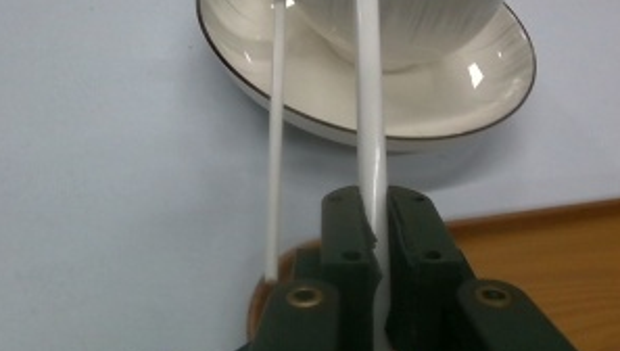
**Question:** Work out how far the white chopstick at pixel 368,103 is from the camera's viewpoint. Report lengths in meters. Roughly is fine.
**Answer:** 0.10 m.

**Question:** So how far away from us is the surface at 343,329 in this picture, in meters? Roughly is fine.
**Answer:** 0.07 m, roughly.

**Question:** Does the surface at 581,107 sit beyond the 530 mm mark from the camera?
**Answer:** No

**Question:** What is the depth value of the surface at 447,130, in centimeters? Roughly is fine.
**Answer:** It's roughly 23 cm from the lens.

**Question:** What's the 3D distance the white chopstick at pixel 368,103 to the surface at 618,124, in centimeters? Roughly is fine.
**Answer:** 24 cm or so.

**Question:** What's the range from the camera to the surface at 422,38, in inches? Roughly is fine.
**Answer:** Approximately 8 in.

